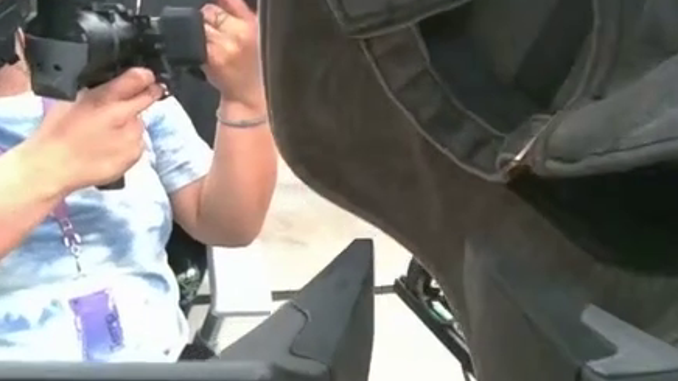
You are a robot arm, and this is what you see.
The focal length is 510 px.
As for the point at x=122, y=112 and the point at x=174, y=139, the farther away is the point at x=174, y=139.
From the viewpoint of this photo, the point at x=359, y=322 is 2.9 inches away.
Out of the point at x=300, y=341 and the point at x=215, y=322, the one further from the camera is the point at x=215, y=322.
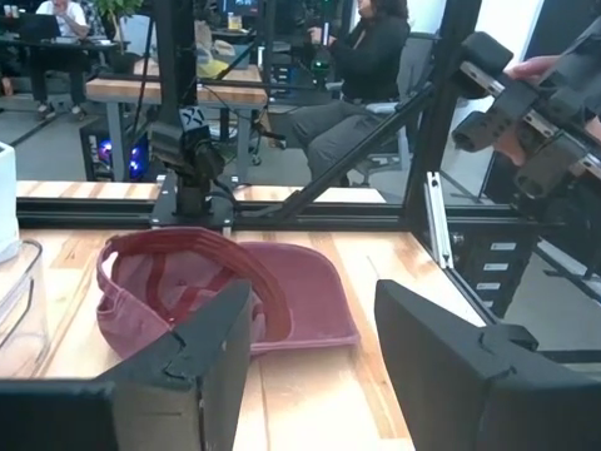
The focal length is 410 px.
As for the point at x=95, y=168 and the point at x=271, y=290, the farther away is the point at x=95, y=168.
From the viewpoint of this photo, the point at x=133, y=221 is 24.5 inches away.
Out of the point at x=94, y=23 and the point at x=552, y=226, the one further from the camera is the point at x=94, y=23.
